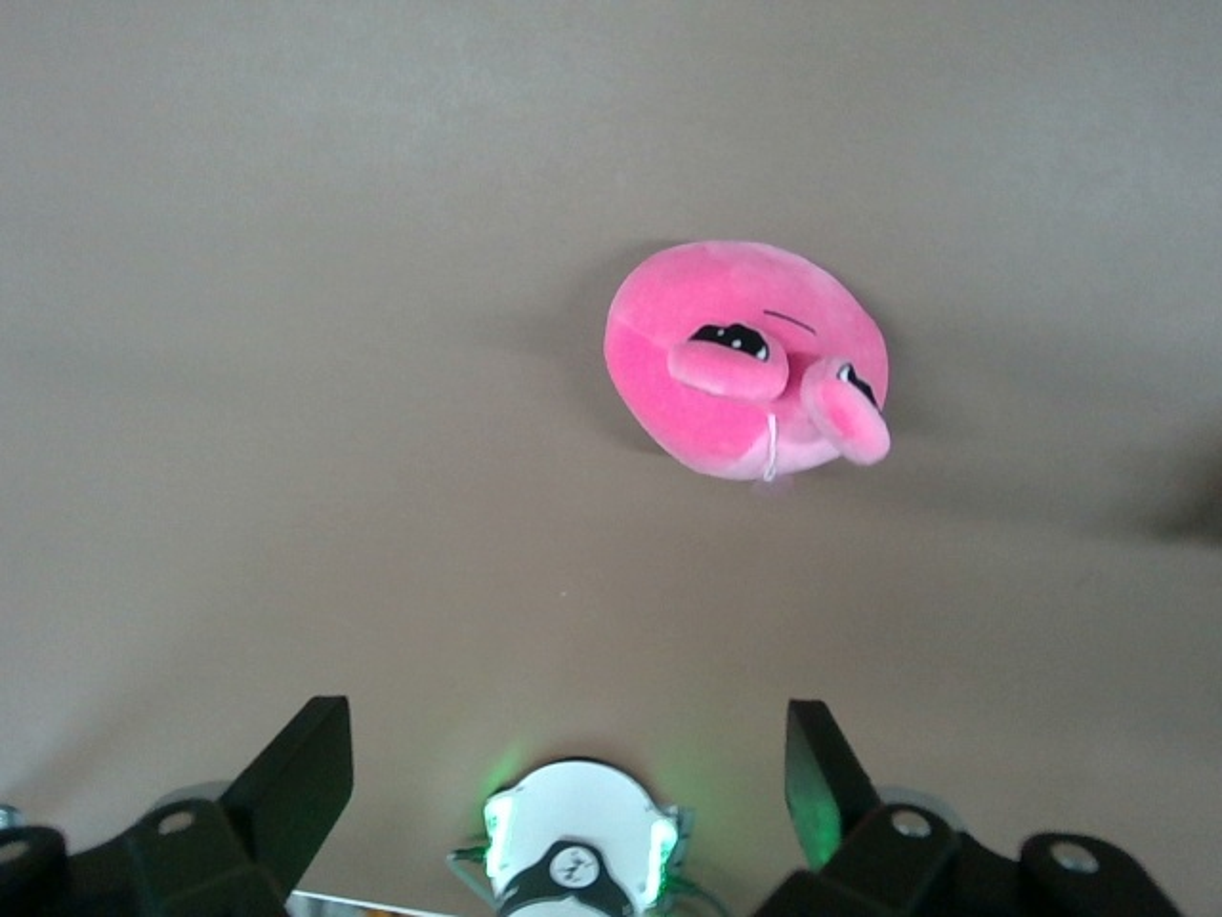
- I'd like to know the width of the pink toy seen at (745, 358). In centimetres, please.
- 18.0 centimetres
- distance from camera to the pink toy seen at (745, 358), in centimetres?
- 37.2 centimetres
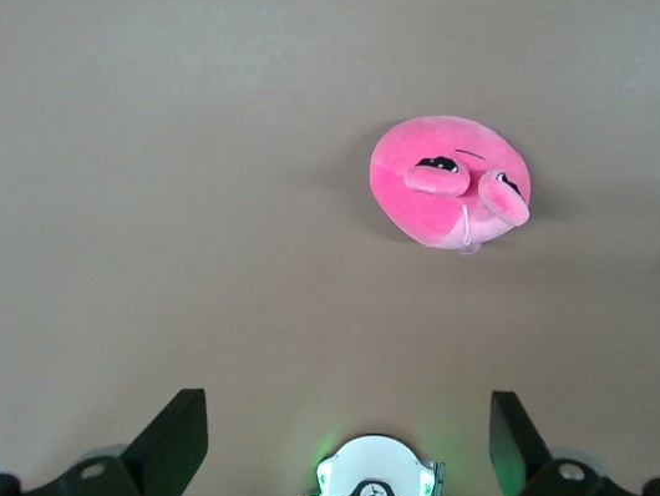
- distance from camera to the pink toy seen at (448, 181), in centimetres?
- 44.8 centimetres
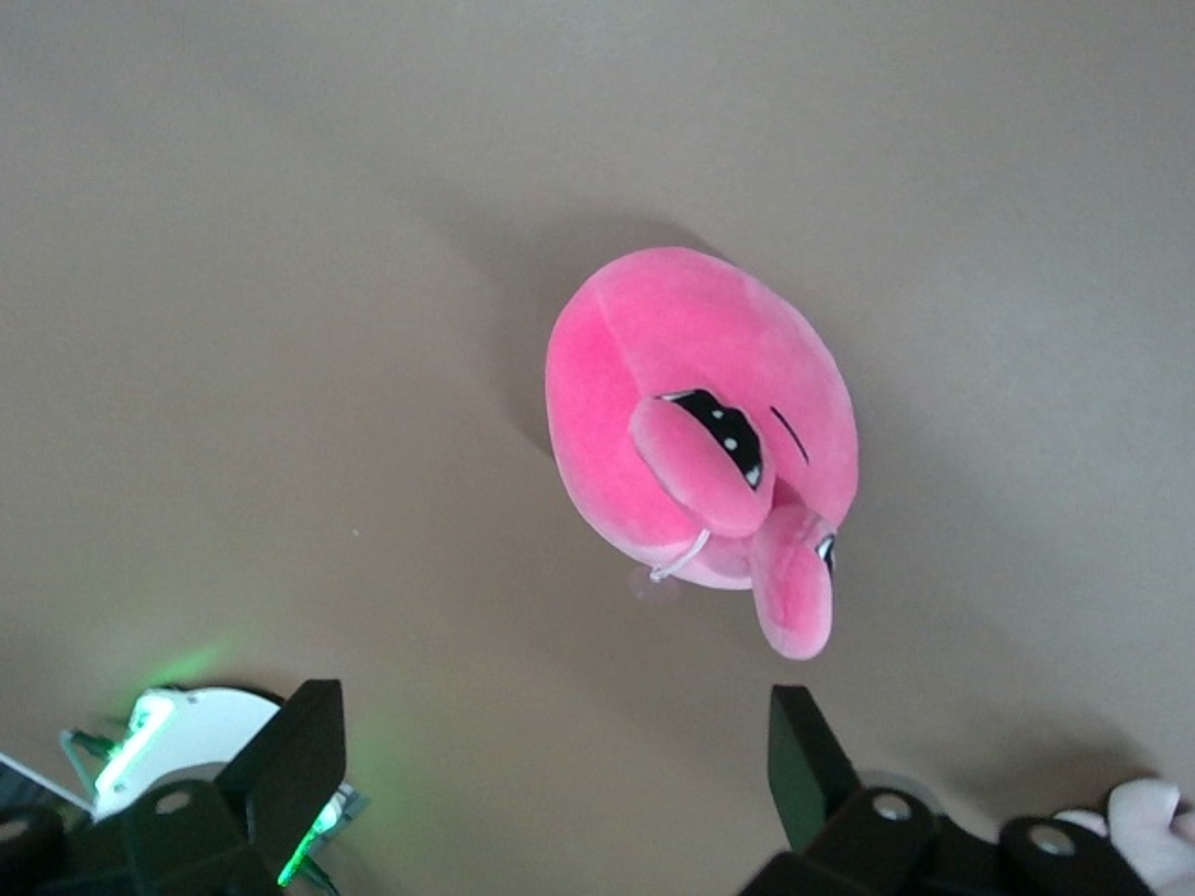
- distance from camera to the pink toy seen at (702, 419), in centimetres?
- 26.4 centimetres
